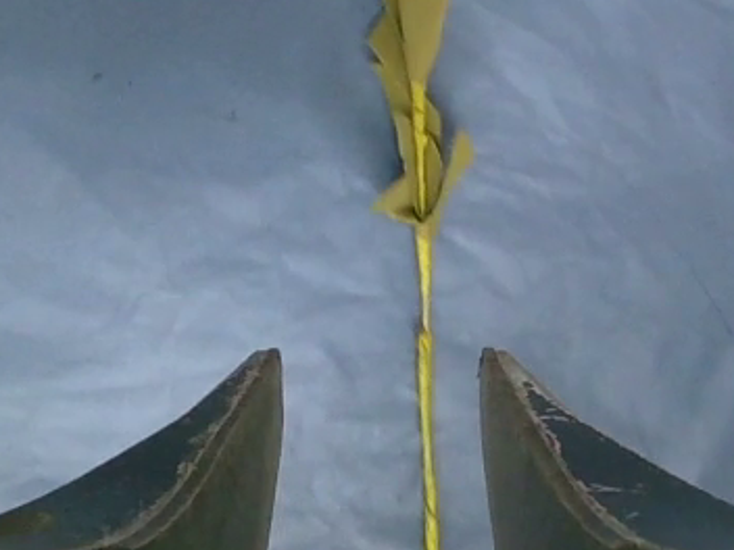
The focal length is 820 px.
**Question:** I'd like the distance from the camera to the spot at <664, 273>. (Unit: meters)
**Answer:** 0.235 m.

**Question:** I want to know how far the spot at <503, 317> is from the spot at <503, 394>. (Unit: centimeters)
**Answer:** 10.7 cm.

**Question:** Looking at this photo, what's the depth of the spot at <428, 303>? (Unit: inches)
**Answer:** 8.7 in.

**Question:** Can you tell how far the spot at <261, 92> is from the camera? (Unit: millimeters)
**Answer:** 199 mm.

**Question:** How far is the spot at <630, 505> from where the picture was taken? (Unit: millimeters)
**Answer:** 80 mm.

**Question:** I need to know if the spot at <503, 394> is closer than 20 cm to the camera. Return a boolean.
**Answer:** True

